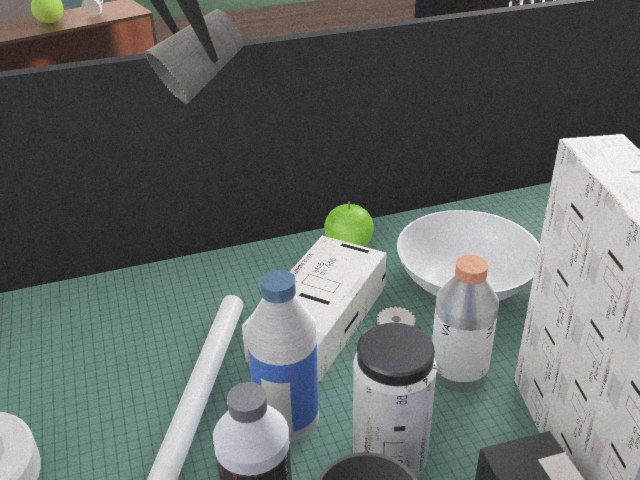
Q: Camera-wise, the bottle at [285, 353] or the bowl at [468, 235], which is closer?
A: bottle
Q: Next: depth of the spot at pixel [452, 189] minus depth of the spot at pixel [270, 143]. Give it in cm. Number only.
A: 15.3
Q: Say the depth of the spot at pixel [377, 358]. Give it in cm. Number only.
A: 56.7
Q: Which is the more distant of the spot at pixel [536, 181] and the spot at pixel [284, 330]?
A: spot at pixel [536, 181]
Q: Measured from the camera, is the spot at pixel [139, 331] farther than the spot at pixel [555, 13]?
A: No.
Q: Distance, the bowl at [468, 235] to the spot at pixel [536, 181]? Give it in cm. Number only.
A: 36.2
